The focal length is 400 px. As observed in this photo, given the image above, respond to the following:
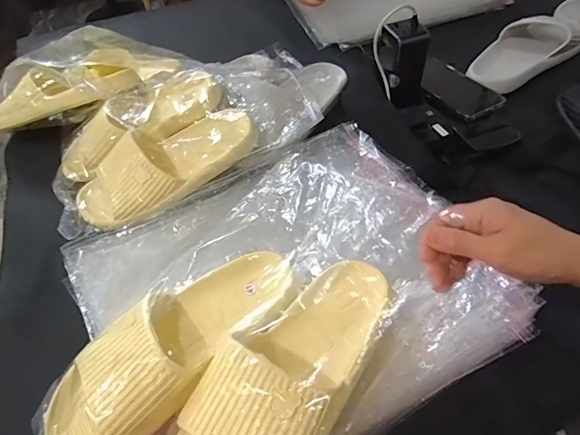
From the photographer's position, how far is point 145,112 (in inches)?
20.66

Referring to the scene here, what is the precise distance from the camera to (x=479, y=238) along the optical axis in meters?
0.307

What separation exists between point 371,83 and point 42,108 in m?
0.485

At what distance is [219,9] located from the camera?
95.2cm

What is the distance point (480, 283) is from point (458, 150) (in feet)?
0.743

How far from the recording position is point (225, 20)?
3.105ft

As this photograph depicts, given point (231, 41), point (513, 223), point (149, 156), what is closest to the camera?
point (513, 223)

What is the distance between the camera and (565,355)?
98.0 cm

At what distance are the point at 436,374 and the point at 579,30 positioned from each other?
0.736 metres

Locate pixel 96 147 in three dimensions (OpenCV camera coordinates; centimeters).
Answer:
(-25.9, -9.4, 53.7)

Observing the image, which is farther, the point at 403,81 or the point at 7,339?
the point at 403,81

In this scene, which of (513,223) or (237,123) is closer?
(513,223)

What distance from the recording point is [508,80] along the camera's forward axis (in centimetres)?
65.0

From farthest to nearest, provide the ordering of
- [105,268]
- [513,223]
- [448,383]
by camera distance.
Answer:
[105,268]
[448,383]
[513,223]

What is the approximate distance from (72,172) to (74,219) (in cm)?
7.1

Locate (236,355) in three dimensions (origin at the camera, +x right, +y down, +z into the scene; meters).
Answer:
(-0.044, 0.112, 0.326)

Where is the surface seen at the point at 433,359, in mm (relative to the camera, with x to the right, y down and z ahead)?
(130, 129, 365)

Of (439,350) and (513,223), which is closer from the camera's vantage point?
(513,223)

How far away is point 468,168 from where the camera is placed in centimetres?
54.9

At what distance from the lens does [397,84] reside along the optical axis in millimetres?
586

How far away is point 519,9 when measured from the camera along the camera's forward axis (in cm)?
82.8

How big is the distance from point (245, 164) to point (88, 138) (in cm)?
21.8

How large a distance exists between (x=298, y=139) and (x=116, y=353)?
0.334 meters
